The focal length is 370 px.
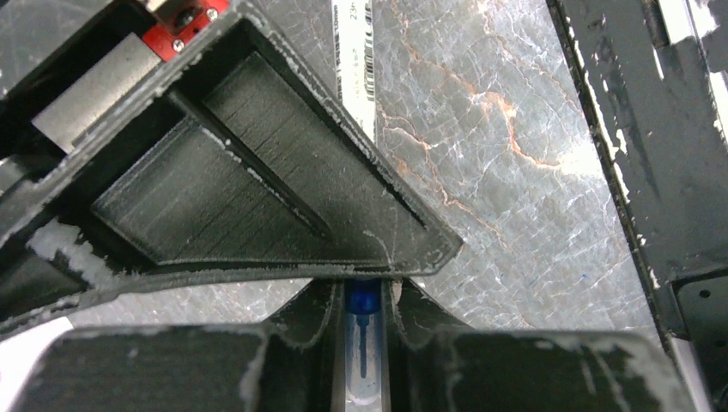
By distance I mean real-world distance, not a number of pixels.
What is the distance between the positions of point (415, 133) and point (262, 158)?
22.0cm

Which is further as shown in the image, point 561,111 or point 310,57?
point 310,57

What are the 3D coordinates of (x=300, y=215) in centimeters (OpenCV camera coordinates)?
(-1.7, 0.2, 9.1)

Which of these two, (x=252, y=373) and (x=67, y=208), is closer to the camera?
(x=252, y=373)

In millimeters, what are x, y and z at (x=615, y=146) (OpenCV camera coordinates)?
(167, -42, 251)

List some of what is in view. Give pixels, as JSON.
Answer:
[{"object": "pen", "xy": [354, 51]}]

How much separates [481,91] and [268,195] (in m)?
0.224

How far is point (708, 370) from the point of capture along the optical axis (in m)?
0.268

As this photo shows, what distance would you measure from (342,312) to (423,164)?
0.750 feet

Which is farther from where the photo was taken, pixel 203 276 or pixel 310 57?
pixel 310 57

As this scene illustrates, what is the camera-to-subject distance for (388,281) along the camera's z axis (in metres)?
0.102

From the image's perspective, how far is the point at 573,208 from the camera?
272mm

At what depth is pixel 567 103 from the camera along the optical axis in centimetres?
25.3

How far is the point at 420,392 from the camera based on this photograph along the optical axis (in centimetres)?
3.4

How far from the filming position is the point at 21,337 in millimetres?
509

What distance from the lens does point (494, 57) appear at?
10.22 inches

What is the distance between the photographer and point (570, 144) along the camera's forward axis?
0.260m

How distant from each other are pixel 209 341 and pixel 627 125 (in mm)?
290
